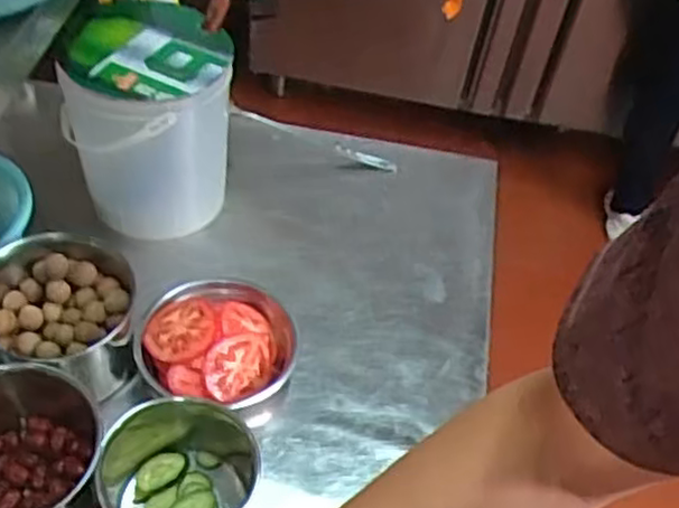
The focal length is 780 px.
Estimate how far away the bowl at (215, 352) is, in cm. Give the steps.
Edges: (133, 347), (296, 346)
True size: about 16.7 cm
Apparent size = sqrt((296 - 133)^2 + (347 - 346)^2) = 163 px
Depth = focal length * true size / apparent size = 780 * 16.7 / 163 = 79.9 cm
